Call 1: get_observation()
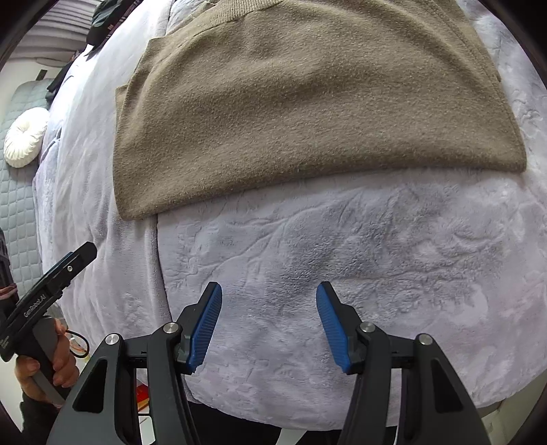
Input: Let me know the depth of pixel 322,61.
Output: Close to 10.8 cm.
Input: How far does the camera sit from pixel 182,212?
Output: Roughly 16.6 cm from the viewpoint.
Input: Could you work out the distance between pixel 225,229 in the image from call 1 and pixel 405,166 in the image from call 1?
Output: roughly 12.9 cm
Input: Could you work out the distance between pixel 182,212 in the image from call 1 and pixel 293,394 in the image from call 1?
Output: I'd say 18.0 cm.
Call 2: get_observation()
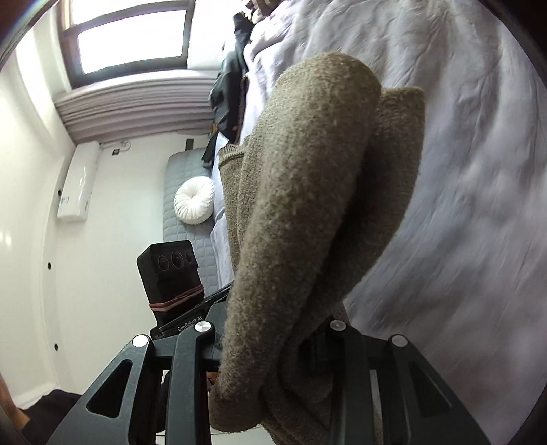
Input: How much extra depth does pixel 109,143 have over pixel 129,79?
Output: Pixel 109,143 is farther by 52.4 cm.
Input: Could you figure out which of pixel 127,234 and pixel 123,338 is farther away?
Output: Pixel 127,234 is the more distant one.
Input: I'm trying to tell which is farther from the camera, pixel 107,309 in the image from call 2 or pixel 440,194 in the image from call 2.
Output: The farther one is pixel 107,309 in the image from call 2.
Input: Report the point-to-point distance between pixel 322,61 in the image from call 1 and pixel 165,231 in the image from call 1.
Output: Roughly 19.2 cm.
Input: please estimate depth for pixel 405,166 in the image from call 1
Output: I'd say 10.0 cm.
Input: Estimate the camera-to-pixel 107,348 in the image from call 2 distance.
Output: Roughly 112.7 cm from the viewpoint.
